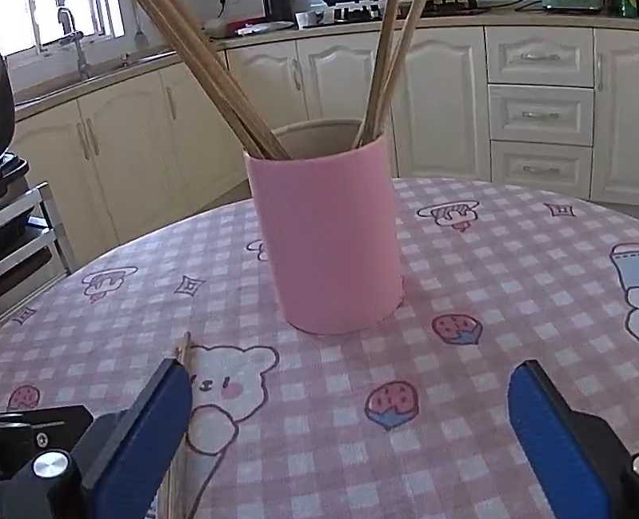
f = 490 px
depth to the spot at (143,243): 17.6 inches.
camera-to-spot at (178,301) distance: 13.7 inches.
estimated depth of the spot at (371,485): 7.6 inches.
